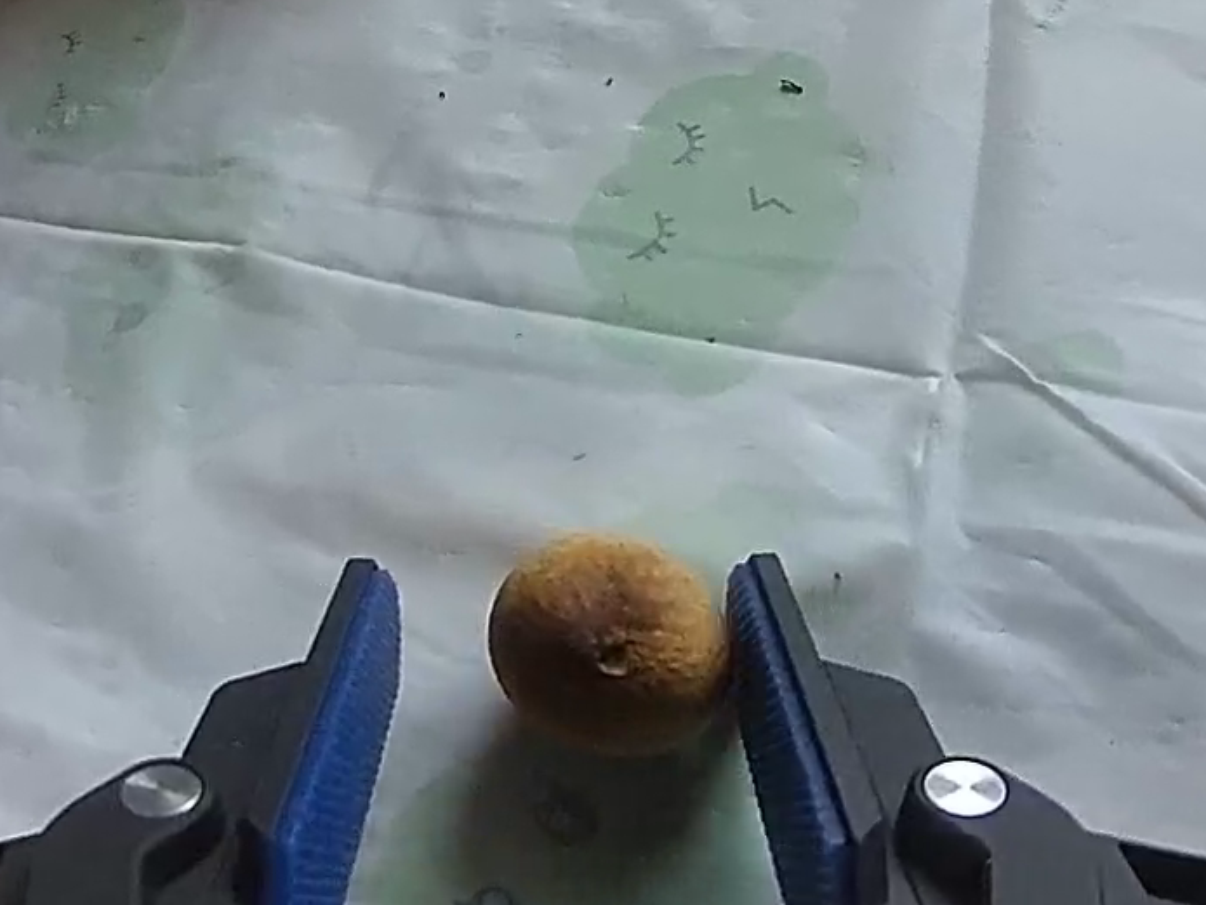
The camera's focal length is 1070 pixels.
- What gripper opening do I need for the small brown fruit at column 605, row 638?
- Around 0.025 metres
